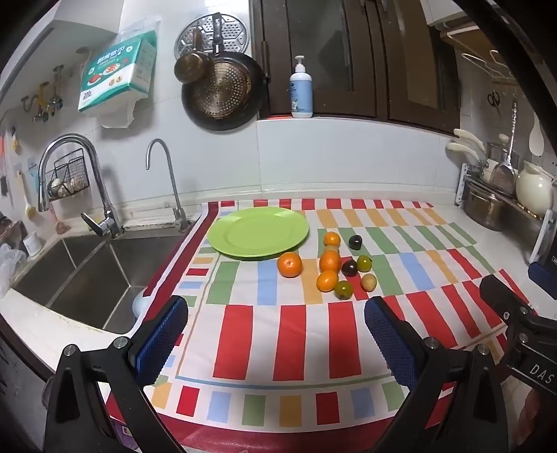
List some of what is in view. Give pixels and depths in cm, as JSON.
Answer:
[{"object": "striped cloth", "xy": [288, 334], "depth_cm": 24.9}, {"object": "empty green plate", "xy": [258, 231], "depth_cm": 47.4}, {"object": "dark fruit", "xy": [355, 242], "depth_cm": 39.1}]

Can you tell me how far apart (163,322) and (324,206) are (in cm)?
55.3

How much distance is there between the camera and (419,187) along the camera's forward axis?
22.87 inches

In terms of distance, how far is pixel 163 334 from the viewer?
7.4cm

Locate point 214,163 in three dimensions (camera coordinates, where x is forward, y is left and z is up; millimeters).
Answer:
(563, 173, 205)

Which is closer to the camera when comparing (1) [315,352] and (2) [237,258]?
(1) [315,352]

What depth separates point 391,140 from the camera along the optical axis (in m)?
0.516

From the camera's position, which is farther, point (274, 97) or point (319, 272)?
point (274, 97)

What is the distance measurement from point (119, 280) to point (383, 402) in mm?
770

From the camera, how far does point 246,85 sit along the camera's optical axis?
41.6 cm

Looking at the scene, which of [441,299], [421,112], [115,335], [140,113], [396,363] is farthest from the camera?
[421,112]

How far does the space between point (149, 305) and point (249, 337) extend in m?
0.179

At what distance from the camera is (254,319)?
0.273 m

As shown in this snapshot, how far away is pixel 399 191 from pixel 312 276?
452mm

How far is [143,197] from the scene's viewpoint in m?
0.607

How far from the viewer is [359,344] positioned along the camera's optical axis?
0.224m

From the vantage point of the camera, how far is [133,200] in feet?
2.004

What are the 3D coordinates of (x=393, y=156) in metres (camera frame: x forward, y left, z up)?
(0.540, -0.353, 0.240)
